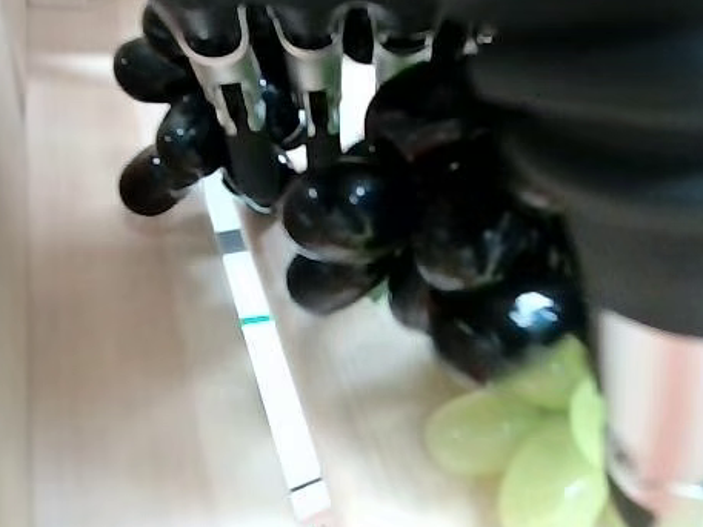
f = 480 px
(1) If I drew a straight line from the surface at 614,252 to the surface at 556,512, how long would it be?
Solution: Straight line: 83 mm.
(2) Which is further off, the surface at 556,512 or the surface at 113,226?
Solution: The surface at 113,226 is more distant.
(3) Quick one: the surface at 436,397 or the surface at 614,252, which is farther out from the camera?
Solution: The surface at 436,397 is the farther one.
(4) Depth of the surface at 160,395 from the viewer?
Solution: The surface at 160,395 sits about 157 mm away.
